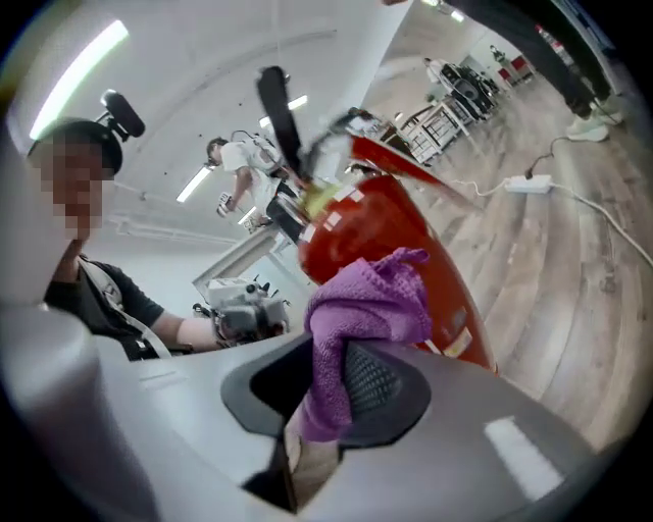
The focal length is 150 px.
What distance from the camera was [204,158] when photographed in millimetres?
2592

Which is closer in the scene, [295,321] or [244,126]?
[295,321]

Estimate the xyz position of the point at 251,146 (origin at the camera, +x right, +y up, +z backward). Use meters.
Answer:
(-0.507, 0.711, -0.798)

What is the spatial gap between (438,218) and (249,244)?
4.080ft

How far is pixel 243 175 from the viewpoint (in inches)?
31.61

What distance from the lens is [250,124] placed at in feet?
9.262

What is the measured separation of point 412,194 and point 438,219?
3.783 ft

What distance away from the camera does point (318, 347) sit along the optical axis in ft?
0.293

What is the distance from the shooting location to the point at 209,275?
2.555ft

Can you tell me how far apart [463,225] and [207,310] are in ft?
11.671

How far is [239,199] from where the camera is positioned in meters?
0.895

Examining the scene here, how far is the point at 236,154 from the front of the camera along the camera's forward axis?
762mm

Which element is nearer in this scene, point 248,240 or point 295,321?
point 248,240

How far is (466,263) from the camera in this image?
428 mm

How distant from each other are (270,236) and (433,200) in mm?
1340

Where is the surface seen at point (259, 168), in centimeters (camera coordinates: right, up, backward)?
(-44.1, 55.0, -83.3)
